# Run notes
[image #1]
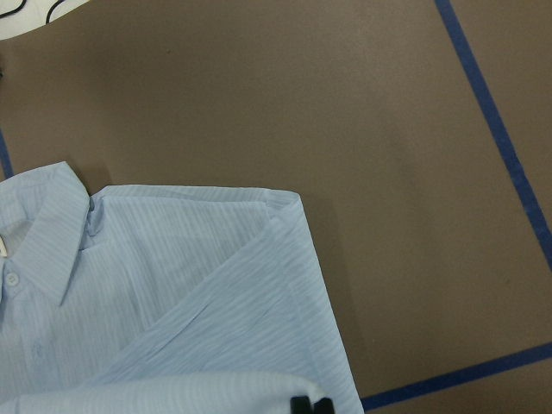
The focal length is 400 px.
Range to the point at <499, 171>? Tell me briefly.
It's 28.4 centimetres away.
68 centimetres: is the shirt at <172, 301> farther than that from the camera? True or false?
false
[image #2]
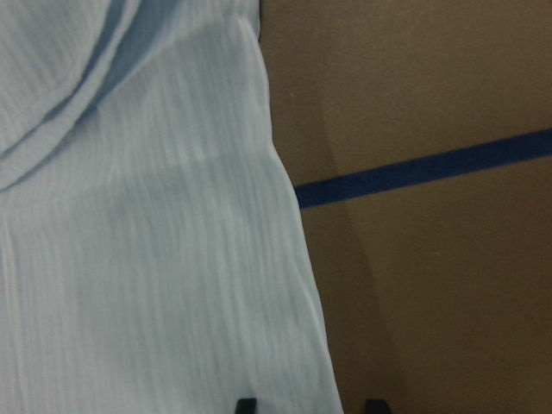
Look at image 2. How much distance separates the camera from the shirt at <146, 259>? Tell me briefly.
Close to 17.1 centimetres.
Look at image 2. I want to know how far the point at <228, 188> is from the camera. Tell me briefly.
16.6 centimetres, roughly.
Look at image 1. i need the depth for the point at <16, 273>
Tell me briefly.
Looks like 35.9 centimetres.
